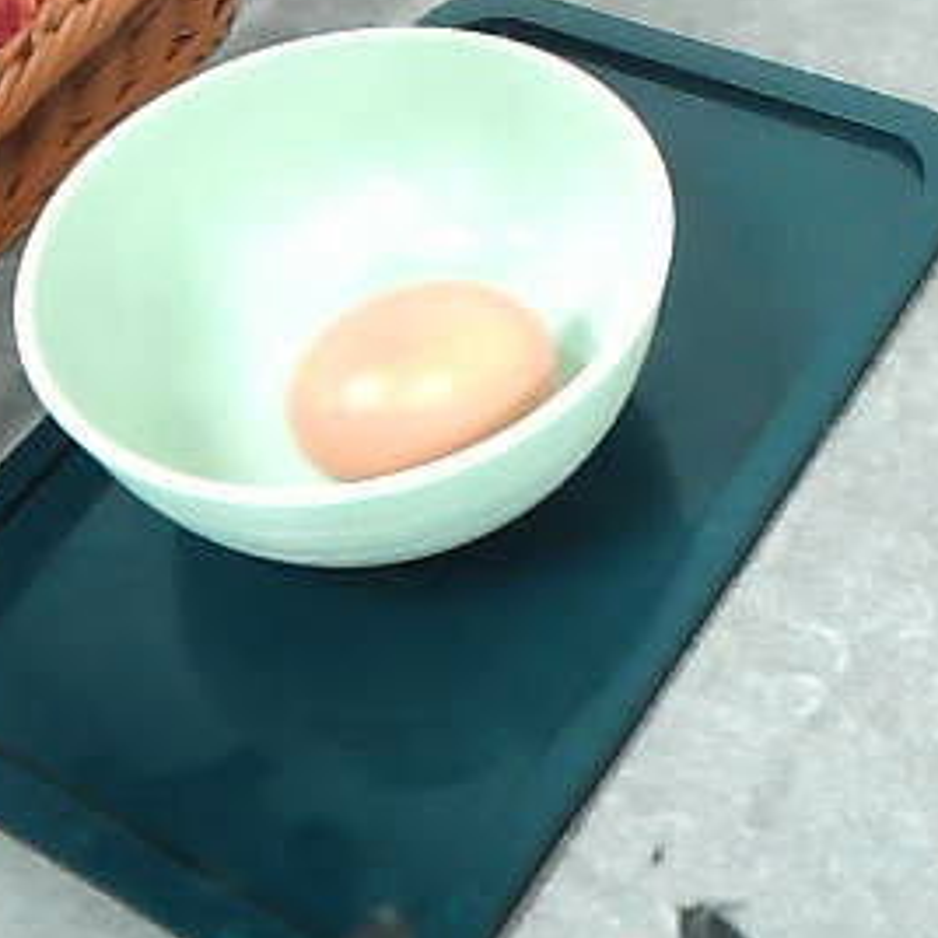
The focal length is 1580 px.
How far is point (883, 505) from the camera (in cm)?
34.7
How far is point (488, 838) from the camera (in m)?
0.307
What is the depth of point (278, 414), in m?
0.351
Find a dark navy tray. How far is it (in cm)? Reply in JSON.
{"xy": [271, 754], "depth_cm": 32.4}
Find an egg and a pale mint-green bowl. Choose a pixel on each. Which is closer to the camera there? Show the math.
Egg: at (432, 362), depth ~ 31.9 cm
Pale mint-green bowl: at (323, 169), depth ~ 35.6 cm
Depths: 31.9 < 35.6
Answer: egg
